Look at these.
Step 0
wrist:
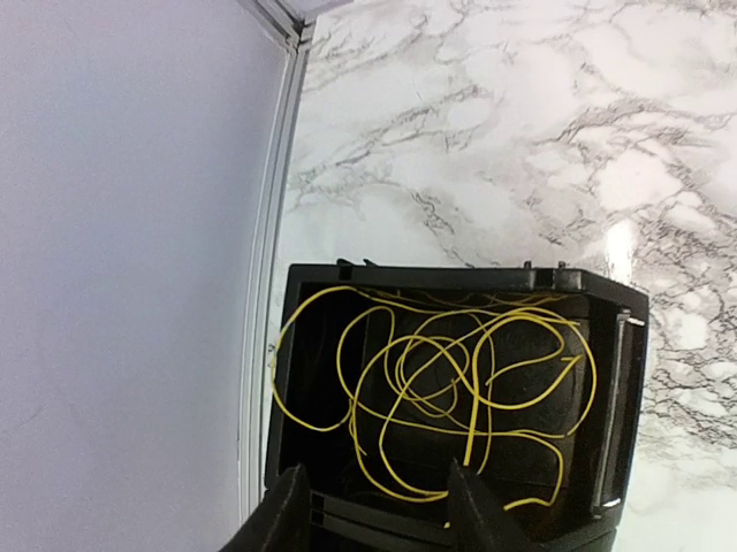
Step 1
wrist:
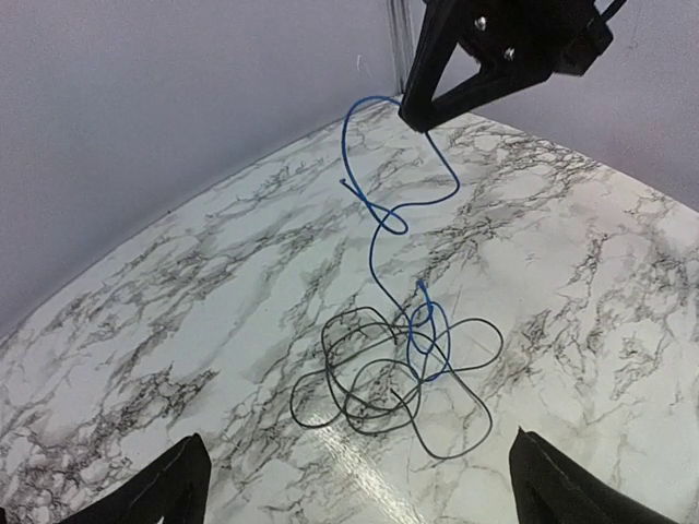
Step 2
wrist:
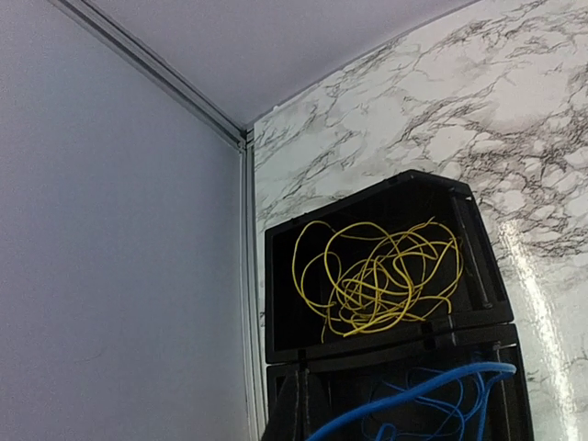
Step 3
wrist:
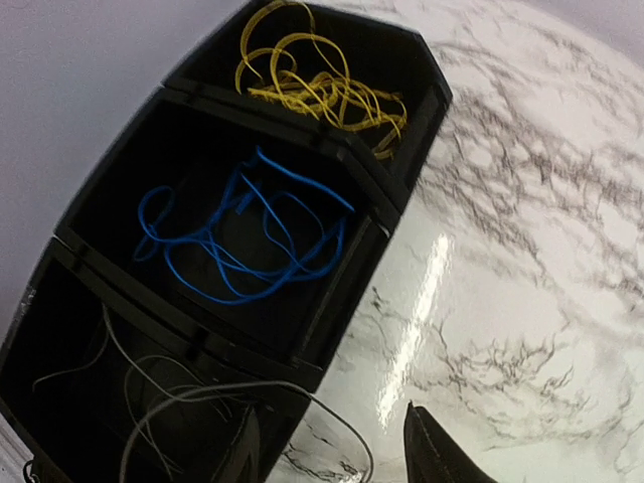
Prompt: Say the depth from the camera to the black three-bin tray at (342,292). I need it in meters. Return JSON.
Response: {"value_m": 0.185}

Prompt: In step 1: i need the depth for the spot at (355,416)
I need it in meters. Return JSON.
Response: {"value_m": 0.268}

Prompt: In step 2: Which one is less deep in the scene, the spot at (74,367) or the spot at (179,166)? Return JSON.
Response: {"value": "spot at (74,367)"}

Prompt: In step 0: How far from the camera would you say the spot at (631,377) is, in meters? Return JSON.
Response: {"value_m": 0.153}

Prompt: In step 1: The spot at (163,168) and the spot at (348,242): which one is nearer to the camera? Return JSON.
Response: {"value": "spot at (348,242)"}

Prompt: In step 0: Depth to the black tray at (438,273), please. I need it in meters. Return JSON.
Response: {"value_m": 0.163}

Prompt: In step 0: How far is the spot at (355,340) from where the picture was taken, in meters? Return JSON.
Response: {"value_m": 0.242}

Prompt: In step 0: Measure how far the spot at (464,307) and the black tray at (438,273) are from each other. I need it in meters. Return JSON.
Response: {"value_m": 0.068}

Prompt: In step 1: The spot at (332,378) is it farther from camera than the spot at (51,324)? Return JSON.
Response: {"value": false}

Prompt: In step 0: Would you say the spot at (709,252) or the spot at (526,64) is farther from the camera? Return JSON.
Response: {"value": "spot at (526,64)"}

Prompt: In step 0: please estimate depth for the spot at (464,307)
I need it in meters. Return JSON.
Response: {"value_m": 0.224}

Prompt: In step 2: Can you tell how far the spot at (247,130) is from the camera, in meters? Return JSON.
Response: {"value_m": 0.586}

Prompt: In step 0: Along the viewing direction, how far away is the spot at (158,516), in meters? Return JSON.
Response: {"value_m": 0.250}

